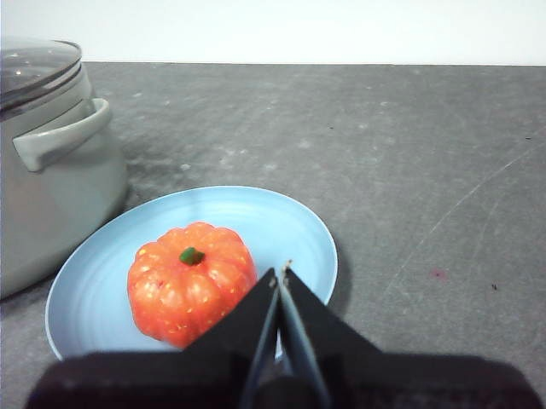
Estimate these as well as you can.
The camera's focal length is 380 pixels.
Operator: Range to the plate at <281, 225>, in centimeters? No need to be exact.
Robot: It's 33 cm away.
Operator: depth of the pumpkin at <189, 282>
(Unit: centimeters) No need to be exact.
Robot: Maybe 22 cm.
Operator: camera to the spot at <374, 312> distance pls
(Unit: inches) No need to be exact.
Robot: 10 in from the camera.
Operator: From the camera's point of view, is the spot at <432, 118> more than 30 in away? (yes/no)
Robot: No.
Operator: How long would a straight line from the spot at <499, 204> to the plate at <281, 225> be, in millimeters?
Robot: Best guess: 193 mm.
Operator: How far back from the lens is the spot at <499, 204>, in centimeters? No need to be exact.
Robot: It's roughly 34 cm from the lens.
